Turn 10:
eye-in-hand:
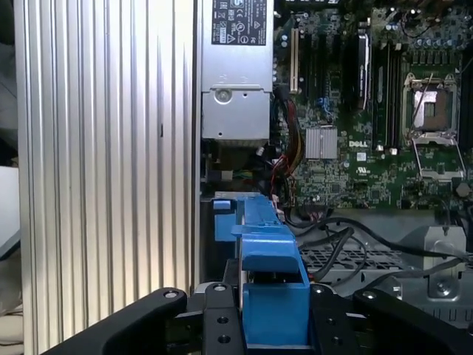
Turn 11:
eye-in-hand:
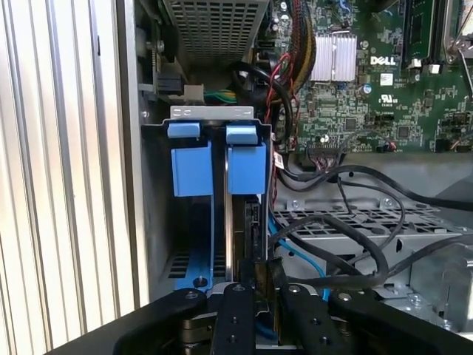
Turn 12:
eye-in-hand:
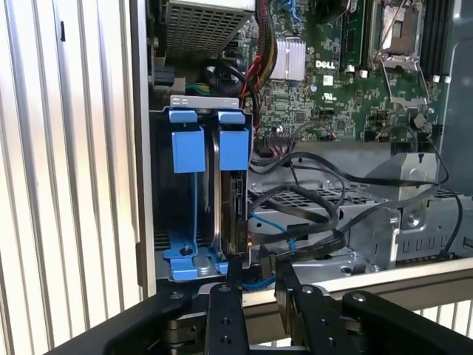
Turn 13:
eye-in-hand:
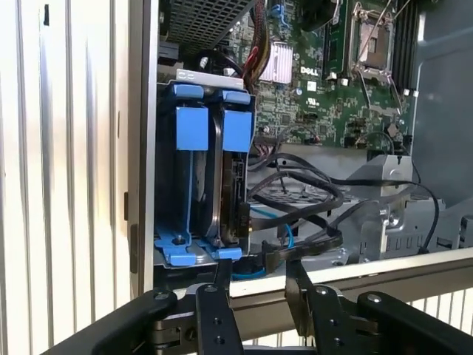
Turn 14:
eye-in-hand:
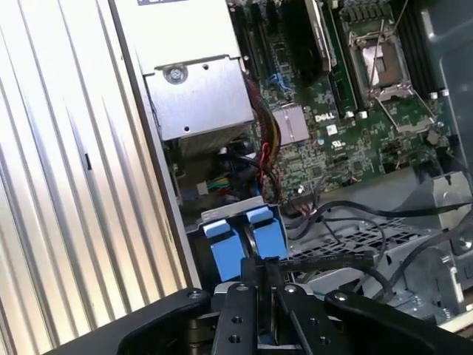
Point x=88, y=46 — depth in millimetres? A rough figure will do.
332
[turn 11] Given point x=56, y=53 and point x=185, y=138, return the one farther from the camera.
point x=56, y=53
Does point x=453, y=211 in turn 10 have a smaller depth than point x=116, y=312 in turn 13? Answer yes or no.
no
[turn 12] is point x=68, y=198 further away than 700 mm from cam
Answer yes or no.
no
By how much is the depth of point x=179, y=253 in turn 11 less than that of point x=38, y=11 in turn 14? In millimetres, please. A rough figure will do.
64
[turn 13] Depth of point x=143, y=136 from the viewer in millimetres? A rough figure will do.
160
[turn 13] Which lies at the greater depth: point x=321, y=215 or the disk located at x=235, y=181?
point x=321, y=215
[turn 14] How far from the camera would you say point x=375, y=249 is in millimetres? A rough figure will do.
300
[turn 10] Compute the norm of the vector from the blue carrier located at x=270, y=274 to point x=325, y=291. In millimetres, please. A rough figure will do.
24
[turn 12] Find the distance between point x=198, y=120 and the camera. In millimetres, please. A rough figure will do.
203
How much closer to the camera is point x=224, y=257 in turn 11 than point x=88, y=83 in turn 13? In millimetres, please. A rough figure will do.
121
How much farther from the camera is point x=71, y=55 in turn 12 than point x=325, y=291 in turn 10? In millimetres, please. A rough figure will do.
185
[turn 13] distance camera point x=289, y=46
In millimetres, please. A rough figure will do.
351
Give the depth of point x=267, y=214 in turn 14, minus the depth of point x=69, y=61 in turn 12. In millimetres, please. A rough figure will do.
-100
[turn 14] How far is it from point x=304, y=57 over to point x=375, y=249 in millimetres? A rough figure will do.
220
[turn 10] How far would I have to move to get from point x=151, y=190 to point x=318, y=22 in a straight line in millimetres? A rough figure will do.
340
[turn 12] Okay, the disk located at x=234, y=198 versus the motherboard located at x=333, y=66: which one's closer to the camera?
disk
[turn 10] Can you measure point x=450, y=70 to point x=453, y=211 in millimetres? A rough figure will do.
200
